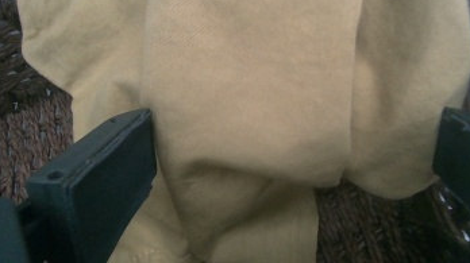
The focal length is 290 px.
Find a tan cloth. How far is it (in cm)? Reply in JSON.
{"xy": [285, 43], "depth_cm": 9.0}
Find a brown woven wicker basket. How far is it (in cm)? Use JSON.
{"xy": [422, 228], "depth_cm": 14.8}
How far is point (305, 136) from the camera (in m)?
0.090
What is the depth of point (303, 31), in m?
0.090
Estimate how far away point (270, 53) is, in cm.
9.1
